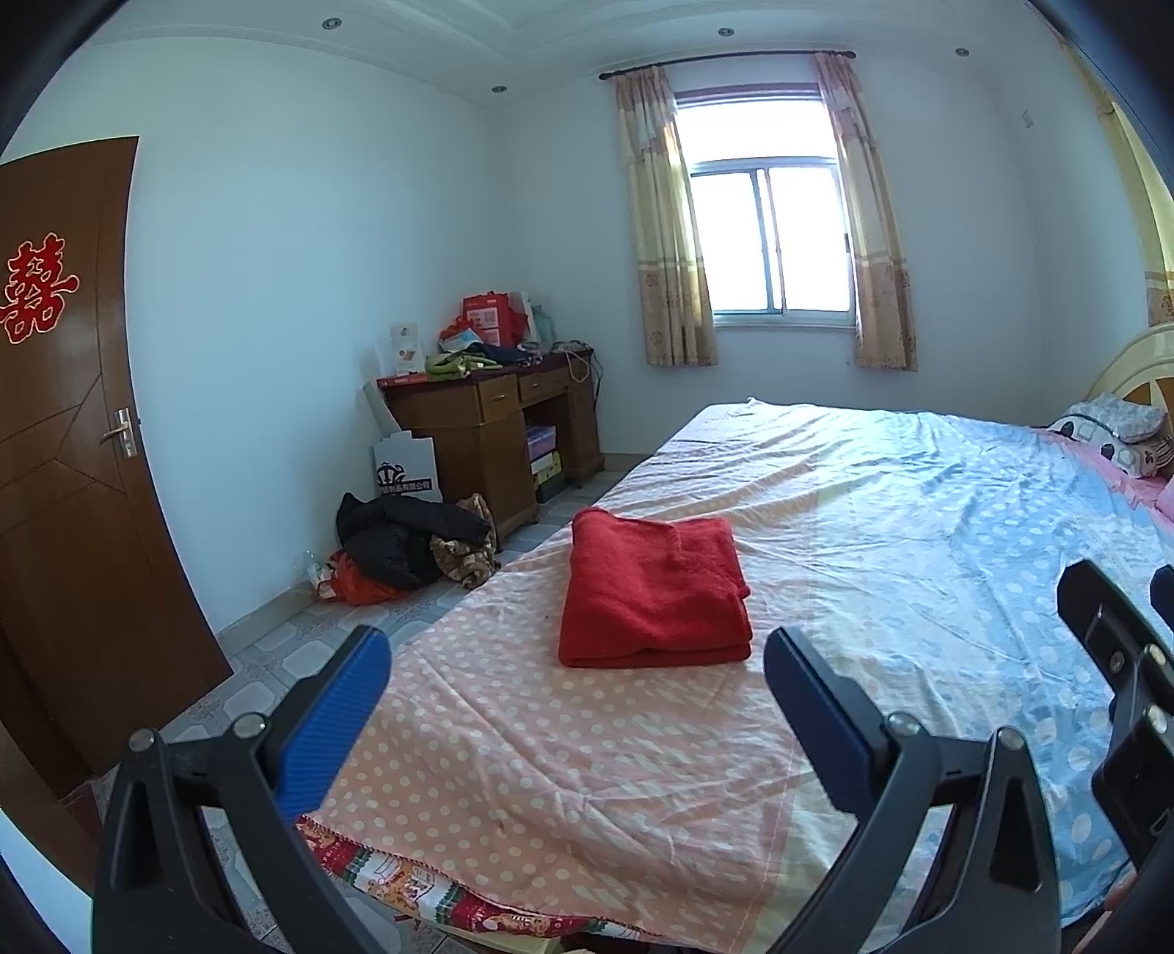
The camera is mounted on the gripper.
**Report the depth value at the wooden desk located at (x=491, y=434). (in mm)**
1884 mm

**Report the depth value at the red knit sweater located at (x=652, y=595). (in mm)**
450 mm

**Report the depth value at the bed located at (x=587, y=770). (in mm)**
307 mm

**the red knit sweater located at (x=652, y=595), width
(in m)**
0.179 m

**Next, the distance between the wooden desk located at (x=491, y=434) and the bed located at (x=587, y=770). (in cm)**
169.2 cm

